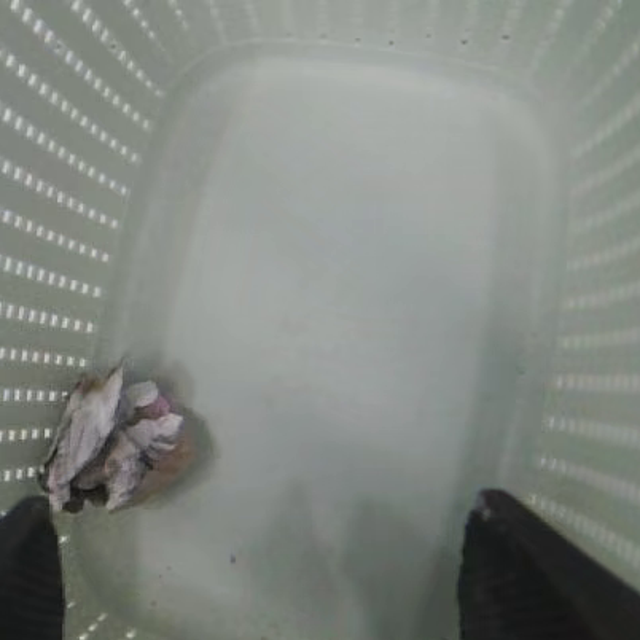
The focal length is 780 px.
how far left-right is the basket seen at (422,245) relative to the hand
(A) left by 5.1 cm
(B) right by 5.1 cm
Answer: (B)
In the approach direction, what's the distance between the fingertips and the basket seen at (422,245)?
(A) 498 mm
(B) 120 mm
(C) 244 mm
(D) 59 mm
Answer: (B)
